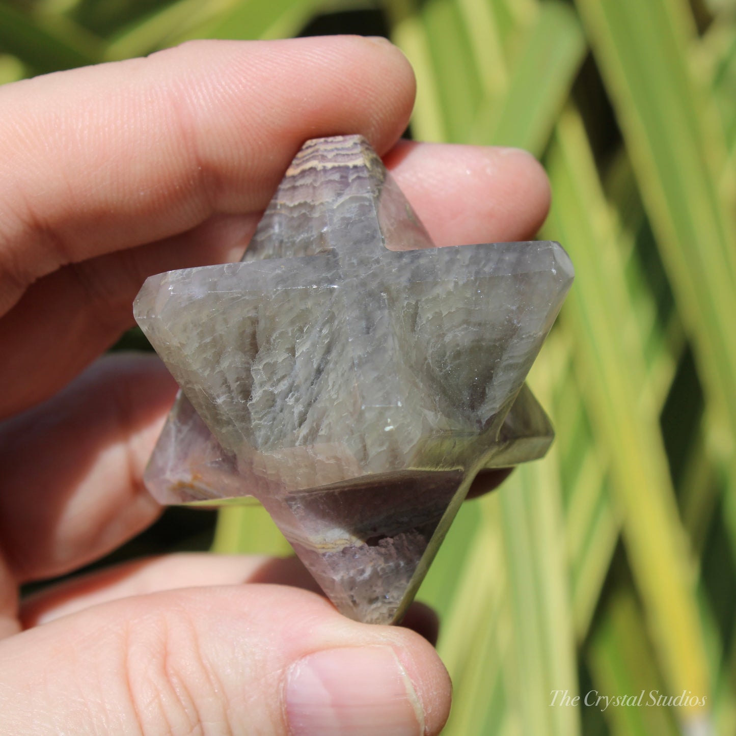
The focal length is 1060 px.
(1) open gripper how much for the fluorite crystal at [352, 375]? Use centimetres. A rough figure will do. Return JSON.
Solution: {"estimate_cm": 5}
